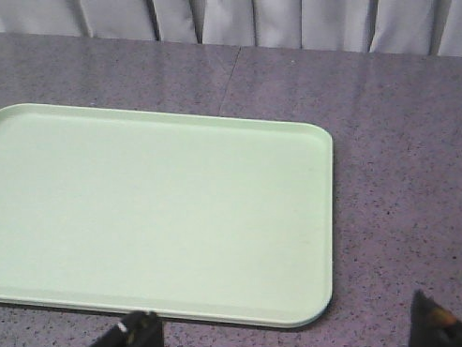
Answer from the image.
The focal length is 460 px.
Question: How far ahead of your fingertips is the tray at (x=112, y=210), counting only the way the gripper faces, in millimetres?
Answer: About 288 mm.

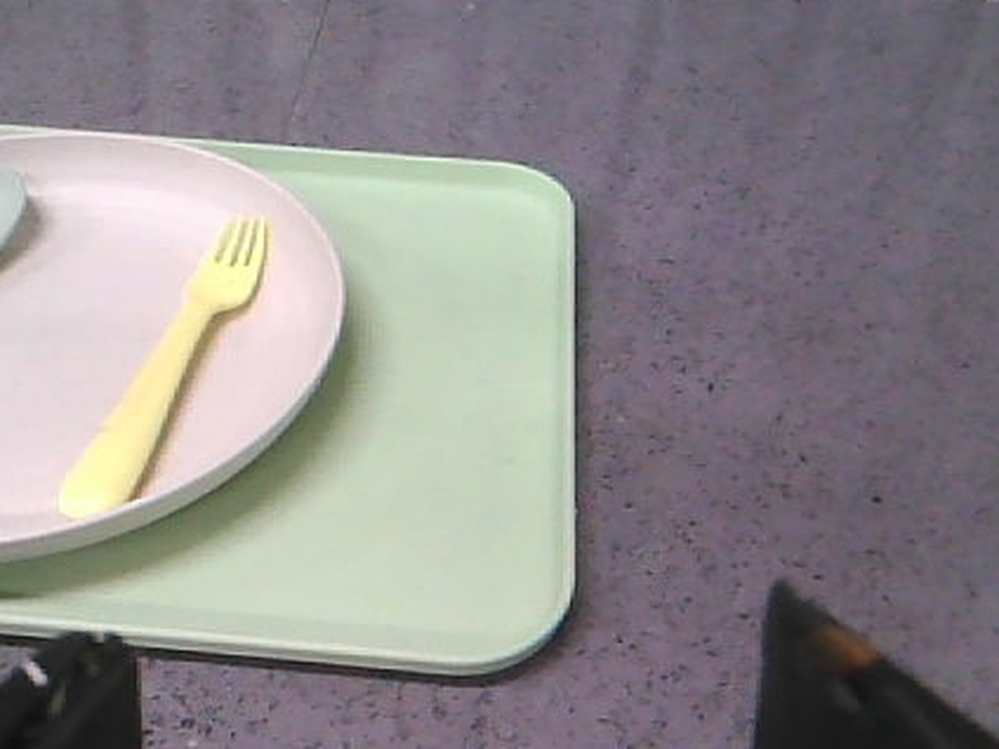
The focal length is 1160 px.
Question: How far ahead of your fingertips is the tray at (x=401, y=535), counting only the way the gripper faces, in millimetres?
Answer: About 226 mm.

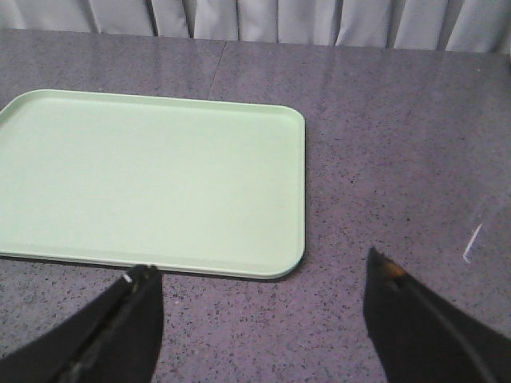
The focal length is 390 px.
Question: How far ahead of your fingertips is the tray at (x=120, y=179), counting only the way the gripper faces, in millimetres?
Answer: About 289 mm.

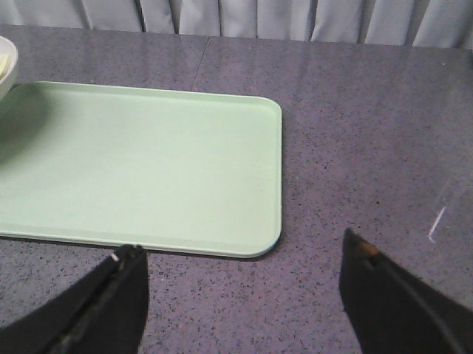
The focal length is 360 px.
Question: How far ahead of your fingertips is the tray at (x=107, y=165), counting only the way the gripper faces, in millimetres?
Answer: About 288 mm.

